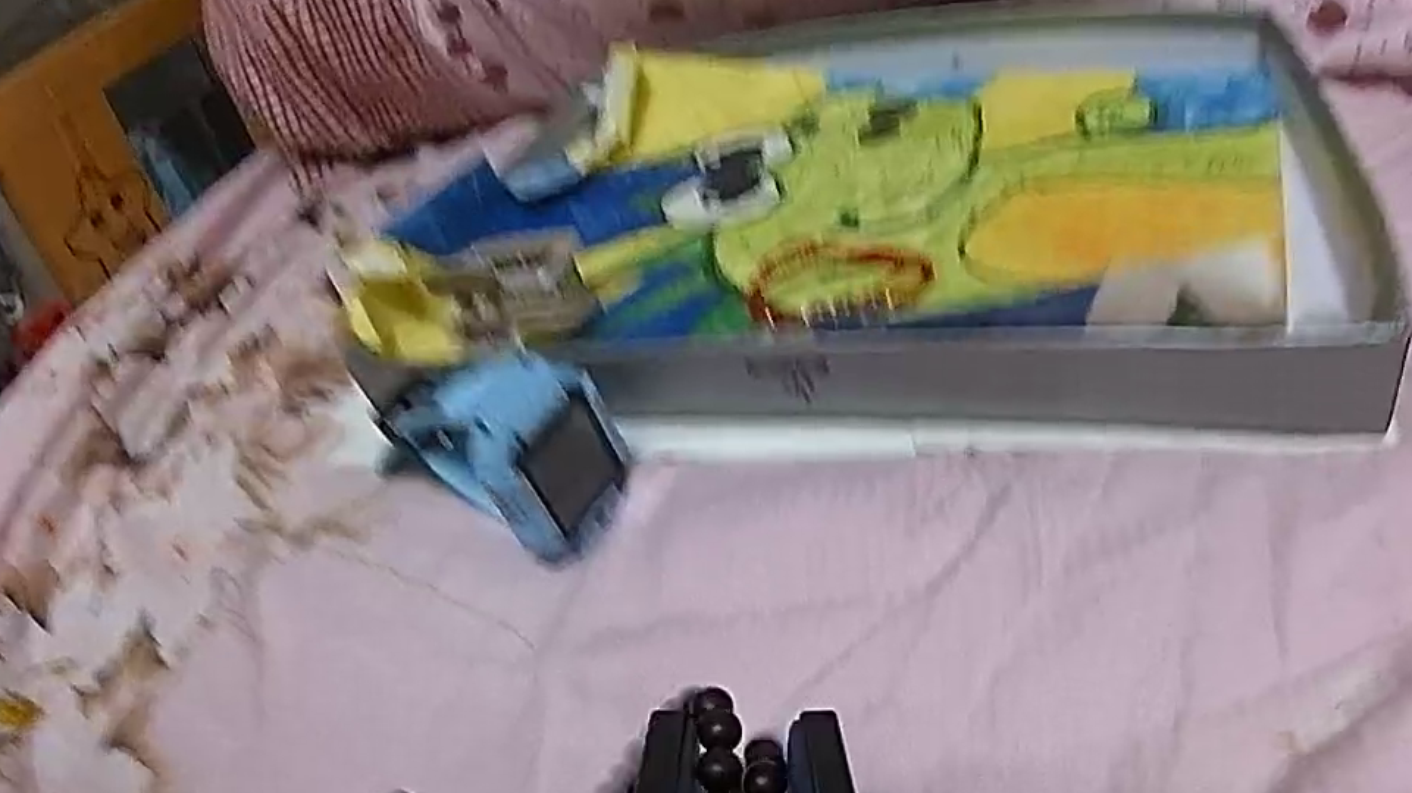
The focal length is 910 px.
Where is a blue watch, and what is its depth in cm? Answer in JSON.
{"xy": [513, 431], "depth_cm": 22.9}
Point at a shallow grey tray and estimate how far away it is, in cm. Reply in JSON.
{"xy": [1312, 378], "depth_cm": 18.2}
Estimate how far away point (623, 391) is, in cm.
27.0
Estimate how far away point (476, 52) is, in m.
0.466
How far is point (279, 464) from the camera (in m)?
0.331
